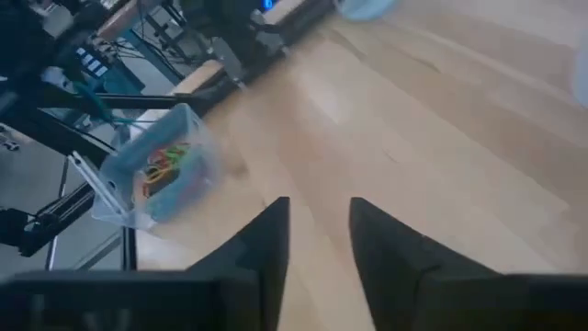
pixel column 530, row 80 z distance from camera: 0.32 m.
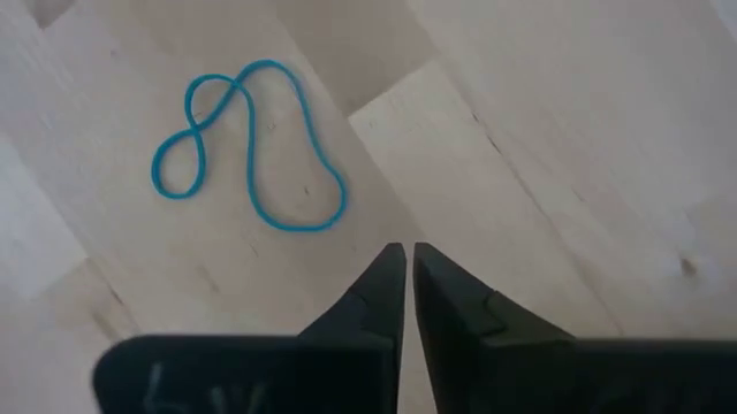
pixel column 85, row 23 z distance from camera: 0.17 m.
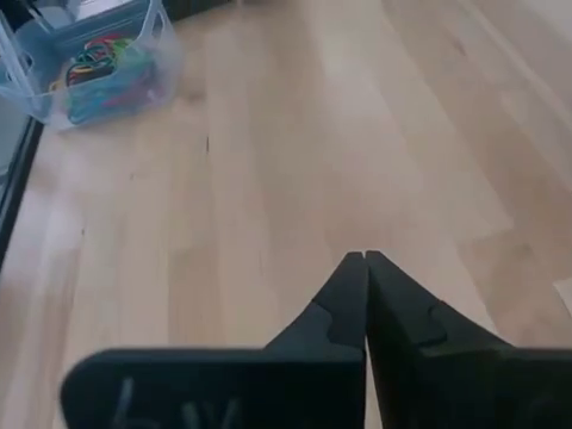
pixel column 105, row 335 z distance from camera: 0.33 m.
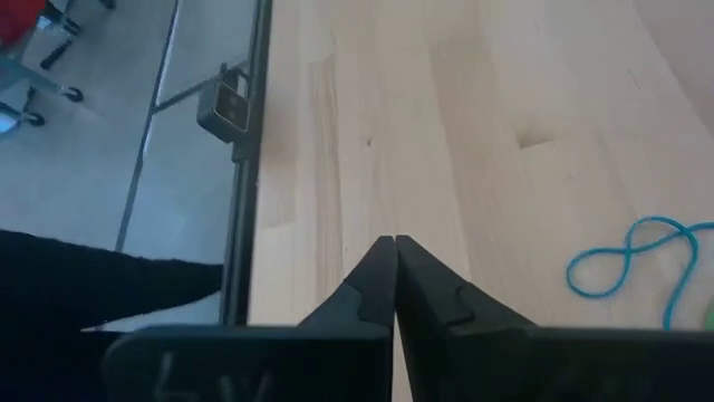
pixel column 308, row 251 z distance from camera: 0.30 m.
